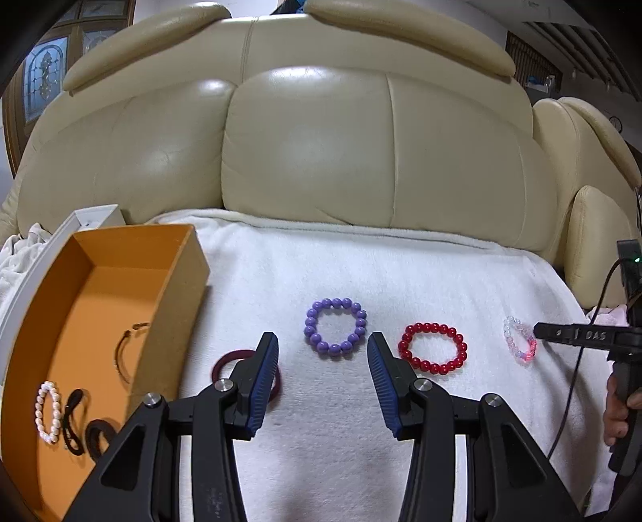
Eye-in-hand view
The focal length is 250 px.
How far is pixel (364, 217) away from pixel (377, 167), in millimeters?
~70 mm
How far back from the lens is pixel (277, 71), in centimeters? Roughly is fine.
Somewhere near 30 cm.
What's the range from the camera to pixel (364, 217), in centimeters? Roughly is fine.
Its depth is about 32 cm.
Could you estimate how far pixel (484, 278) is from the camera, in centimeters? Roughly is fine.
Looks like 28 cm.
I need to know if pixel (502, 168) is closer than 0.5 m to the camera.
Yep.
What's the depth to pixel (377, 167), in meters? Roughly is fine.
The depth is 0.29 m.
